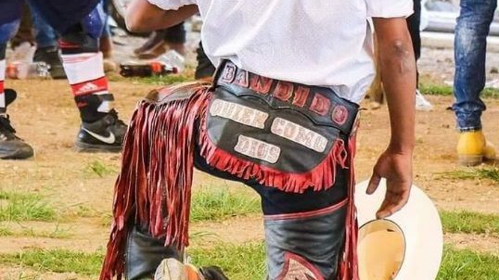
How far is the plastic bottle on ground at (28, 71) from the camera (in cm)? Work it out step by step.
Opposite edges: (6, 71), (48, 71)
Real size: about 22.3 cm
Apparent size = 48 - 6 = 42 px
Focal length: about 2420 px
Depth = focal length * real size / apparent size = 2420 * 22.3 / 42 = 1284.9 cm
